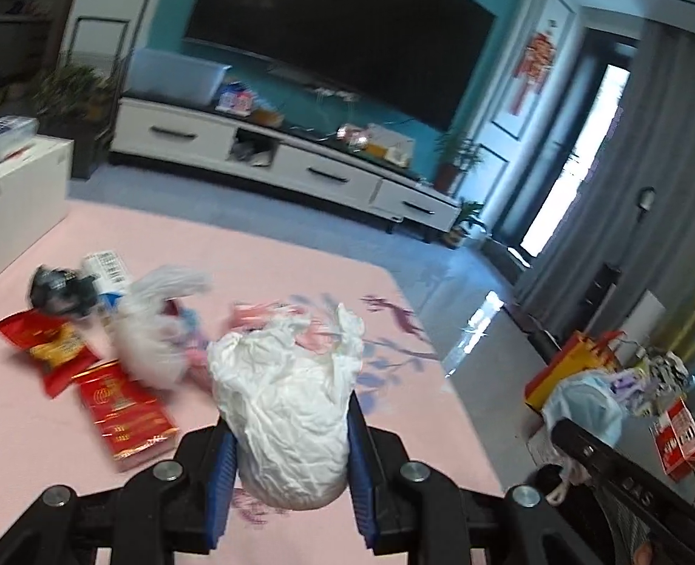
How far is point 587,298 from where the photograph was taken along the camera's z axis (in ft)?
5.686

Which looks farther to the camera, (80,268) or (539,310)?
(539,310)

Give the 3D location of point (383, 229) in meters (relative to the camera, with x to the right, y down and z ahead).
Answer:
(0.226, -0.331, 2.304)

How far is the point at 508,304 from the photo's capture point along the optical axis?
2.268 m

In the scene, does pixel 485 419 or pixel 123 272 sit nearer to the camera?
pixel 123 272

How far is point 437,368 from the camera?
51.8cm

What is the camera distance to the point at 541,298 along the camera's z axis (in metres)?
2.247

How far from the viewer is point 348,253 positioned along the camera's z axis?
1.787 meters

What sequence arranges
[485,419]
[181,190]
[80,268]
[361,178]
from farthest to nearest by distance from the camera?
[361,178]
[181,190]
[485,419]
[80,268]

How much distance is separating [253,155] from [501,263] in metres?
2.027

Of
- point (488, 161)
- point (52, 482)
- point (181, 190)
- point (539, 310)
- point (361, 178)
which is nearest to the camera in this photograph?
point (52, 482)

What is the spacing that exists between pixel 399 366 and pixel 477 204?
2.427 m

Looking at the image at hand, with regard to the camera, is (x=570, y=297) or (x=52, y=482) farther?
(x=570, y=297)

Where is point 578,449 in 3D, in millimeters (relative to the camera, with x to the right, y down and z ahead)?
(147, 97, 181)

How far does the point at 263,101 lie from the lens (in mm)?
1886

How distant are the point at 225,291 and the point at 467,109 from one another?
2.384 metres

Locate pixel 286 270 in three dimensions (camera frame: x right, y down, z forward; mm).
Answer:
(-92, -18, 557)

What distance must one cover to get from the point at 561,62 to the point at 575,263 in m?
1.599

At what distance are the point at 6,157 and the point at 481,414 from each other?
1.396m

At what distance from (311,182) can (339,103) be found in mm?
535

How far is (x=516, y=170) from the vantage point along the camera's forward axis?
2.670m

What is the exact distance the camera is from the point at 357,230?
82.74 inches

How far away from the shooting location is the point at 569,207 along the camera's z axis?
84.17 inches
